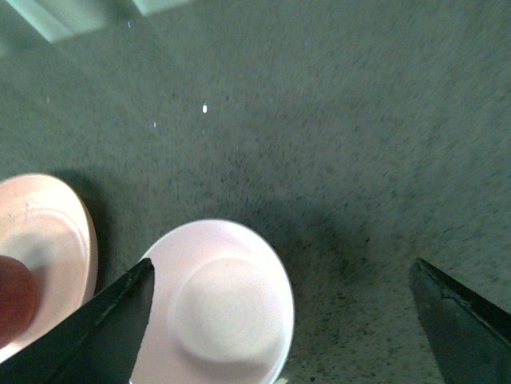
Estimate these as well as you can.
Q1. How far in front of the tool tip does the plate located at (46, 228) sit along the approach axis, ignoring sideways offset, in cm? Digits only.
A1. 18.2

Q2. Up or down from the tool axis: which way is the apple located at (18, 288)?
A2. down

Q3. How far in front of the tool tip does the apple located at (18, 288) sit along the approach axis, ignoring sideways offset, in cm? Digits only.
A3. 11.8

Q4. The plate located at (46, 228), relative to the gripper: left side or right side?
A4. left

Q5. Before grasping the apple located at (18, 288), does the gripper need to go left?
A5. yes

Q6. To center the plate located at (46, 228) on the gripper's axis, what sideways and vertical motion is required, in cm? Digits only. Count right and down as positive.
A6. (-21.9, 11.8)

